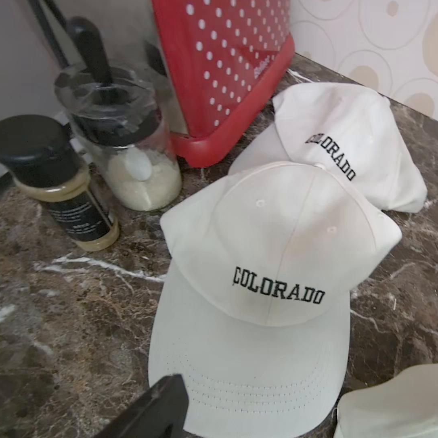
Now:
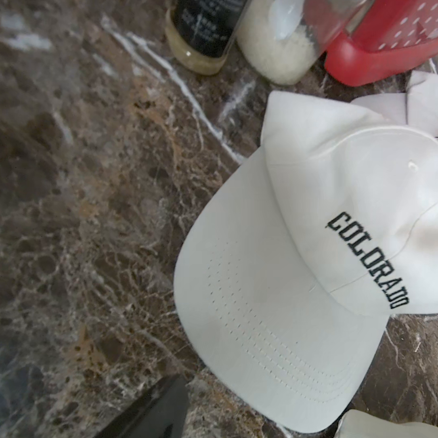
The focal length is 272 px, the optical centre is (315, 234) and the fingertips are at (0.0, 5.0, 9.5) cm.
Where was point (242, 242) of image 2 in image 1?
[184, 335]
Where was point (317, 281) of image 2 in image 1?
[250, 323]
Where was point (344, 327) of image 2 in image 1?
[299, 338]
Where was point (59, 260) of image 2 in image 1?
[77, 426]
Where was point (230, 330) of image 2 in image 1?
[197, 400]
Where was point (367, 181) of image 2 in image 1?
[235, 236]
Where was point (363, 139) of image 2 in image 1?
[223, 207]
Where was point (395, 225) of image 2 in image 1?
[270, 252]
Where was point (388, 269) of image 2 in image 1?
[282, 286]
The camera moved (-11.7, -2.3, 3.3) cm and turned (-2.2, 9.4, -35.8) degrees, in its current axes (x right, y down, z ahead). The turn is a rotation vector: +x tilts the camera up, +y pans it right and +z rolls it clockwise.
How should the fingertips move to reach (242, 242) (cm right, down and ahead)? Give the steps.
Match in image 1: (184, 335)
Lens distortion: small
Without the rotation = (184, 335) rotated by (2.2, -9.4, 35.8) degrees = (91, 215)
Shift in x = 91 - 242 = -151 px
Pixels from centre = 91 - 315 = -224 px
Depth = (focal length × move right - pixels from centre × move ahead) / shift = (272 × (-11.7) - (-224) × 3.3) / (-151) = (-3182.4 - (-739.2)) / (-151) = -2443.2 / (-151) = 16.2 cm
Right of the camera = (x - centre x) × depth / focal length = (242 - 315) × 16.2 / 272 = -4.3 cm
Down from the camera = (y - centre y) × depth / focal length = (242 - 234) × 16.2 / 272 = 0.5 cm
Offset = (right, down, depth) - fingertips = (-4.3, 0.5, 16.2) - (0.0, 5.0, 9.5) = (-4.3, -4.5, 6.7) cm
Would the fingertips close on that exact spot? no
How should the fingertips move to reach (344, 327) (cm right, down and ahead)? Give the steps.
Match in image 1: (299, 338)
Lens distortion: small
Without the rotation = (299, 338) rotated by (2.2, -9.4, 35.8) degrees = (200, 287)
Shift in x = 200 - 344 = -144 px
Pixels from centre = 200 - 315 = -115 px
Depth = (focal length × move right - pixels from centre × move ahead) / shift = (272 × (-11.7) - (-115) × 3.3) / (-144) = (-3182.4 - (-379.5)) / (-144) = -2802.9 / (-144) = 19.5 cm
Right of the camera ≈ 2.1 cm
Down from the camera ≈ 6.2 cm
Offset = (right, down, depth) - fingertips = (2.1, 6.2, 19.5) - (0.0, 5.0, 9.5) = (2.1, 1.2, 10.0) cm
Would the fingertips close on that exact spot? no
